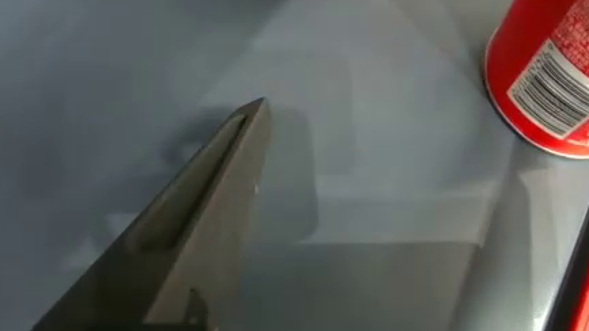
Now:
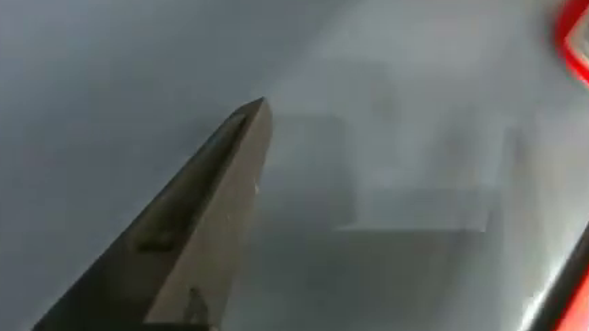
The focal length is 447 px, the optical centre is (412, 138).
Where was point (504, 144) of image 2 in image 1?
[446, 234]
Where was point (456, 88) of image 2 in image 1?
[380, 168]
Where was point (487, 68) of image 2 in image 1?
[416, 135]
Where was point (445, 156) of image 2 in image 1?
[376, 263]
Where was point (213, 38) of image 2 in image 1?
[44, 141]
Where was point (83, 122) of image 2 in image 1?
out of view
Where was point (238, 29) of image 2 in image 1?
[79, 122]
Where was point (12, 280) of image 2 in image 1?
out of view
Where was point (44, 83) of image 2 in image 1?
out of view
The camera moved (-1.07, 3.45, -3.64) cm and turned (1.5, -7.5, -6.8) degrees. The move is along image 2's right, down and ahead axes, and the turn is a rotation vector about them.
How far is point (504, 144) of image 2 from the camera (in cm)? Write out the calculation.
In image 1: (446, 234)
Lens distortion: small
Corrected for the turn = (446, 234) rotated by (-1.5, 7.5, 6.8) degrees = (493, 255)
Parallax in y = 255 - 144 = 111 px
Pixels from centre = 255 - 138 = 117 px
Depth = (focal length × move down - pixels from centre × move ahead) / parallax = (447 × 3.45 - 117 × (-3.64)) / 111 = (1542.15 - (-425.88)) / 111 = 1968.03 / 111 = 17.7 cm
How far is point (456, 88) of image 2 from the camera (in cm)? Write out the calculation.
In image 1: (380, 168)
Lens distortion: small
Corrected for the turn = (380, 168) rotated by (-1.5, 7.5, 6.8) degrees = (434, 179)
Parallax in y = 179 - 88 = 91 px
Pixels from centre = 179 - 138 = 41 px
Depth = (focal length × move down - pixels from centre × move ahead) / parallax = (447 × 3.45 - 41 × (-3.64)) / 91 = (1542.15 - (-149.24)) / 91 = 1691.39 / 91 = 18.6 cm
